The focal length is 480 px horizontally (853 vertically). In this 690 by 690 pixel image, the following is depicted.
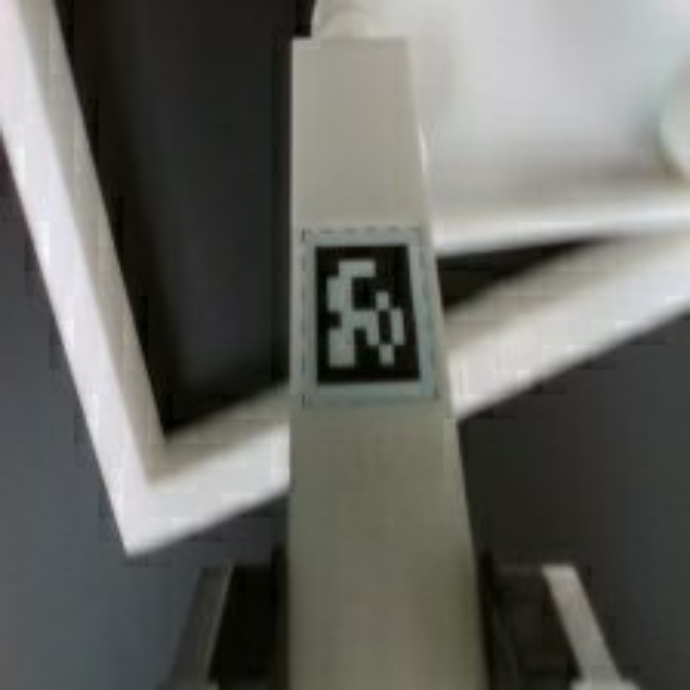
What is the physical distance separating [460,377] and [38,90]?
0.708 feet

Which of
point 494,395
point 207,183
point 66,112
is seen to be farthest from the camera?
point 494,395

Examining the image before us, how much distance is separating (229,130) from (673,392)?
0.27 meters

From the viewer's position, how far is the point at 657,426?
0.29 m

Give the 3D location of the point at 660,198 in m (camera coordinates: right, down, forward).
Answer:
(0.163, -0.042, 0.256)

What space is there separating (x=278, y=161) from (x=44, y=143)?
0.10 meters

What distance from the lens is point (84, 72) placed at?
9.22 inches

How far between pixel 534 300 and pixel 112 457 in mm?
224

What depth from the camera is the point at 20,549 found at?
27.8cm

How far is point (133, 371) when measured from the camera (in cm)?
24.6

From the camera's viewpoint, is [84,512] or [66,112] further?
[84,512]

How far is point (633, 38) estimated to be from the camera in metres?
0.24

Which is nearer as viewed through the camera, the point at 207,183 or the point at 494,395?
the point at 207,183

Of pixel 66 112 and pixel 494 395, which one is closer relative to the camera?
pixel 66 112

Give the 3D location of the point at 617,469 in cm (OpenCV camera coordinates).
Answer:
(16.2, 4.4, 29.5)

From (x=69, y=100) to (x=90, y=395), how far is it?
77mm

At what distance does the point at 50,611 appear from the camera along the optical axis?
28.6 cm

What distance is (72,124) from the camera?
222 mm

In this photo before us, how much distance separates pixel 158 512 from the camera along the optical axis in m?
0.26

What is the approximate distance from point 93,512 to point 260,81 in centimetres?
16.6

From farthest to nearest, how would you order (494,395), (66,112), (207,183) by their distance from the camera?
1. (494,395)
2. (207,183)
3. (66,112)

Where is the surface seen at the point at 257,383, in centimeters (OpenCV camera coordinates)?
(-5.1, 1.4, 26.9)

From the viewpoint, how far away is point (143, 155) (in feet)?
0.80
